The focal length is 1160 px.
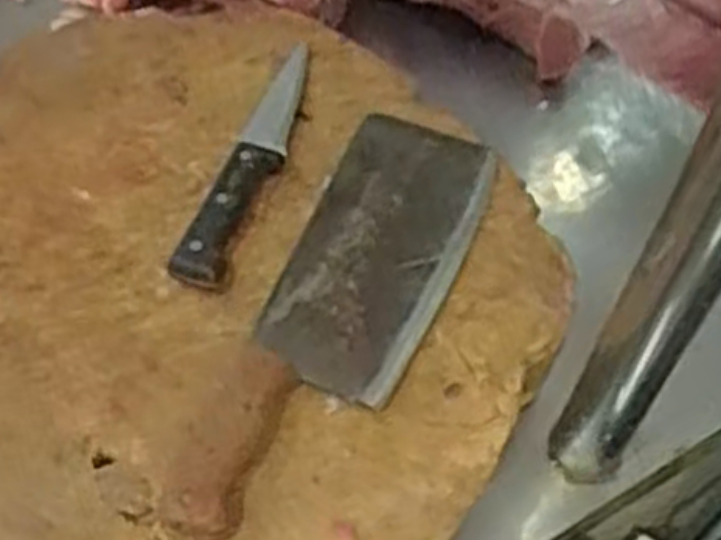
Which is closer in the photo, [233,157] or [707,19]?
[707,19]

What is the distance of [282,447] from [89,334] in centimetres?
15.3

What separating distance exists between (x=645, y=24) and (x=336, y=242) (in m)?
0.263

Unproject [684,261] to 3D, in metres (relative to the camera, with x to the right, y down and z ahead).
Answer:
(0.170, -0.004, 0.626)

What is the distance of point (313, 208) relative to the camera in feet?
2.652

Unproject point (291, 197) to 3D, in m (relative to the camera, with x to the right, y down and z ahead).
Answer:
(-0.048, -0.050, 0.810)

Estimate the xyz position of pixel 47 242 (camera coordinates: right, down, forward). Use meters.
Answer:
(-0.210, -0.018, 0.769)

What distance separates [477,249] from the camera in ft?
2.602

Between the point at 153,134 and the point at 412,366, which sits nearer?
the point at 412,366

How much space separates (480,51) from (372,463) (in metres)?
0.483

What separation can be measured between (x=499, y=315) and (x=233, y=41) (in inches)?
12.21

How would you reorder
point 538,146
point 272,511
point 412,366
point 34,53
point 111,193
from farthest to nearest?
point 538,146, point 34,53, point 111,193, point 412,366, point 272,511

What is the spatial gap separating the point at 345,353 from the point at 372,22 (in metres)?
0.401

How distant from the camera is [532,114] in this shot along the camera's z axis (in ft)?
3.379

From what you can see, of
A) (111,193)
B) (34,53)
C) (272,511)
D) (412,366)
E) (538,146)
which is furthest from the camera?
(538,146)

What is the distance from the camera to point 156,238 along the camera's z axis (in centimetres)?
78.3

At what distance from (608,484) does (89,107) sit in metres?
0.458

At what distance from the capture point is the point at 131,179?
82.3cm

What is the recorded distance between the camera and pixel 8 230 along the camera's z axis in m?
0.809

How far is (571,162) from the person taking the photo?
1.072 metres

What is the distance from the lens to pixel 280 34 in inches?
35.49

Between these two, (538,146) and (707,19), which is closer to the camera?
(707,19)

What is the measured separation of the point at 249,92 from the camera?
883 millimetres
